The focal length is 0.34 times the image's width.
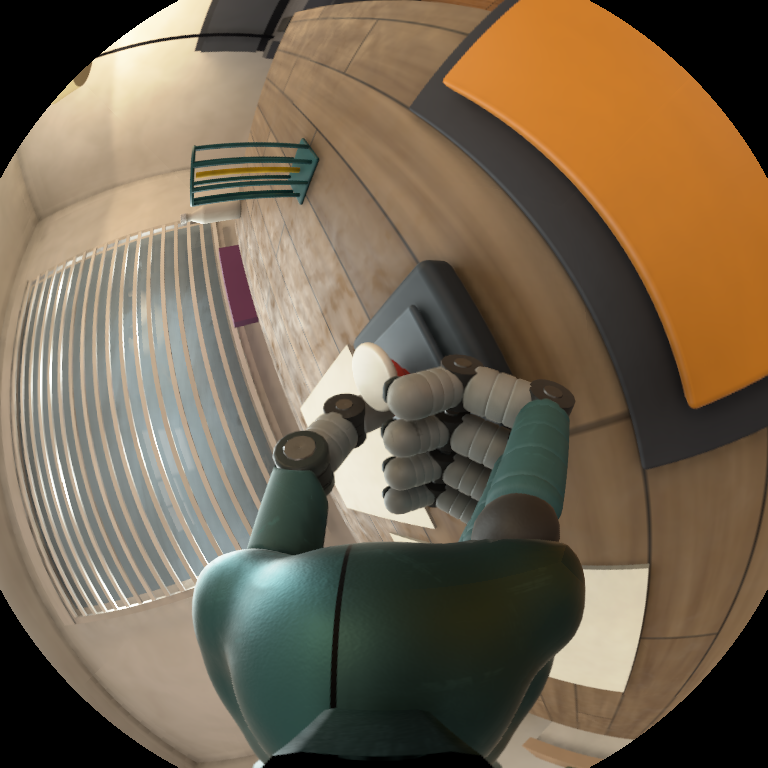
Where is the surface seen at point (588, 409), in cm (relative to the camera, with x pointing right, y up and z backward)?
(10.5, -1.3, -10.6)

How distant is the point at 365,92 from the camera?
12.9 cm

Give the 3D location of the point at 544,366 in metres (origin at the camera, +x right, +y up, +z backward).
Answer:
(0.086, 0.009, -0.122)

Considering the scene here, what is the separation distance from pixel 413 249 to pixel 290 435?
0.477 feet

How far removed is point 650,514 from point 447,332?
162mm

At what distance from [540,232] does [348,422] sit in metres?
0.13

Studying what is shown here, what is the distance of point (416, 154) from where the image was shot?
131 mm

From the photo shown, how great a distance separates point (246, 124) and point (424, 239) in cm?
277.9

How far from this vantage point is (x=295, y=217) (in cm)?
29.5

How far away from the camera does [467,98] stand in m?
0.08

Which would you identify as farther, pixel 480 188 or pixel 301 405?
pixel 301 405

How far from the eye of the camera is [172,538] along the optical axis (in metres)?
0.69

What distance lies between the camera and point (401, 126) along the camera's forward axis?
0.13m

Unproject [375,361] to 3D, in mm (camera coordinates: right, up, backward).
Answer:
(-3, 8, -95)

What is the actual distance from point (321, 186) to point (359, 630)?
32.8cm

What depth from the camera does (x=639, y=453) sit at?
84mm

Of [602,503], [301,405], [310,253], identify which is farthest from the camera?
[301,405]

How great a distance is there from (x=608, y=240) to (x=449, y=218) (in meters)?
0.10

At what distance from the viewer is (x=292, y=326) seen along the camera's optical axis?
0.41 m

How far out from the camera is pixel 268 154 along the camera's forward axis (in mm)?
319

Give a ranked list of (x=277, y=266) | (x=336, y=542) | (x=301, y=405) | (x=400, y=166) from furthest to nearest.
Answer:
1. (x=336, y=542)
2. (x=301, y=405)
3. (x=277, y=266)
4. (x=400, y=166)

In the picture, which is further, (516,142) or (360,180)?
(360,180)

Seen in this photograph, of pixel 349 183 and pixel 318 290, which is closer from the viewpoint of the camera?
pixel 349 183
